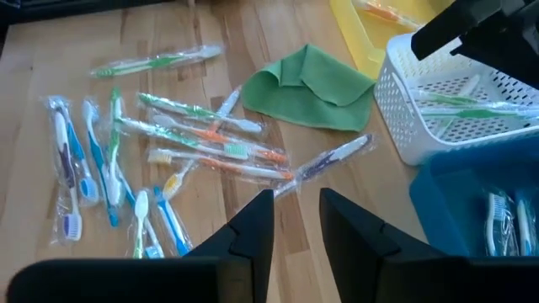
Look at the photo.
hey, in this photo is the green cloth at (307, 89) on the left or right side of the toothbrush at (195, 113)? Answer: right
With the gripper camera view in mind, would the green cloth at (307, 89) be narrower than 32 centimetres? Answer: yep
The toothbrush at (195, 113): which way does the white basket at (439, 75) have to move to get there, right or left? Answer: left
